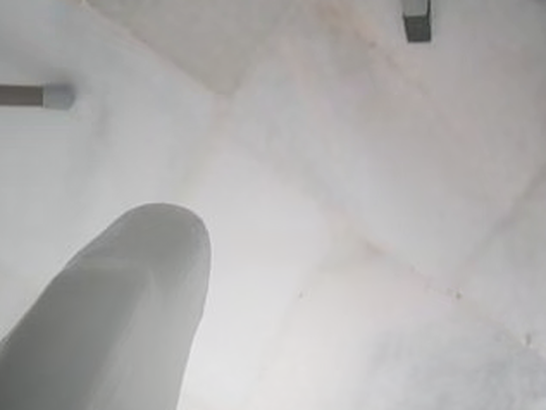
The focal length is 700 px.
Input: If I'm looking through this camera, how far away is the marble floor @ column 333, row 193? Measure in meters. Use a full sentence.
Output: Measured from the camera, the marble floor @ column 333, row 193 is 0.652 m away.
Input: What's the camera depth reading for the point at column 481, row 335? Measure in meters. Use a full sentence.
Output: Along the camera's viewing axis, the point at column 481, row 335 is 0.639 m out.
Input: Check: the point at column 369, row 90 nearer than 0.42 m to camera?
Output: No.
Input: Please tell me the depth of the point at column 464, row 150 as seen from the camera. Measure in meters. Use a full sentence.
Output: Looking through the camera, the point at column 464, row 150 is about 0.610 m away.
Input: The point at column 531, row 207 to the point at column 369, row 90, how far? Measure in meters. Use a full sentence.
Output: Taking depth into account, the point at column 531, row 207 and the point at column 369, row 90 are 0.181 m apart.
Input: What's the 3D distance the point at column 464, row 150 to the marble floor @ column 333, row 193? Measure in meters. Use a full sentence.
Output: A string stretched from the point at column 464, row 150 to the marble floor @ column 333, row 193 would measure 0.128 m.
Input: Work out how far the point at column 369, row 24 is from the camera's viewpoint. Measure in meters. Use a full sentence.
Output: In this image, the depth of the point at column 369, row 24 is roughly 0.611 m.
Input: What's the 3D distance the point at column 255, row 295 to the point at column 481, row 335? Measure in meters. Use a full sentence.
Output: Measured in 3D, the distance from the point at column 255, row 295 to the point at column 481, row 335 is 0.220 m.
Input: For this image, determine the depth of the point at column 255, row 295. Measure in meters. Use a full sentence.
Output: The point at column 255, row 295 lies at roughly 0.693 m from the camera.
